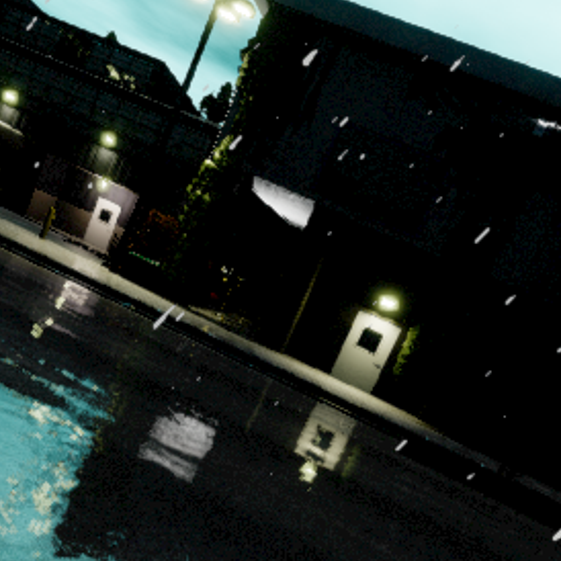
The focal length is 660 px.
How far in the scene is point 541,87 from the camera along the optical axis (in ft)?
66.9

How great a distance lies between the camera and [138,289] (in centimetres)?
2203

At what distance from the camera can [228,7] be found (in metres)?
24.7

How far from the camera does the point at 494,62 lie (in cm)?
2081

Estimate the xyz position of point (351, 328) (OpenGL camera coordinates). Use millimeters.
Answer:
(2354, -1756, -21913)

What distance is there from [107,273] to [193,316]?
3.76 metres

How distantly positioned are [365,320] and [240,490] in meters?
15.3

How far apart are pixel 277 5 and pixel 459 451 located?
593 inches

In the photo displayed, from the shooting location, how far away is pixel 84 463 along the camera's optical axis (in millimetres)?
5805

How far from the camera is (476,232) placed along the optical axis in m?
21.3

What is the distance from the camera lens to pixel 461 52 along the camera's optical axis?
830 inches

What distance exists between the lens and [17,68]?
3709cm

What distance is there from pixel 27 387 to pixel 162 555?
3459 millimetres

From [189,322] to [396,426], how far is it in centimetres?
665

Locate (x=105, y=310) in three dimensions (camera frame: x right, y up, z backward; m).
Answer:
(-4.24, -0.85, -16.09)

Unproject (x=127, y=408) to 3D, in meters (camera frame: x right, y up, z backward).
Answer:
(-1.96, -1.68, -8.27)

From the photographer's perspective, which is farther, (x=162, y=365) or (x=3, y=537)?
(x=162, y=365)

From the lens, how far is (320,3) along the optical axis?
73.3 ft

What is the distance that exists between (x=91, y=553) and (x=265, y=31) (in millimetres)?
21343
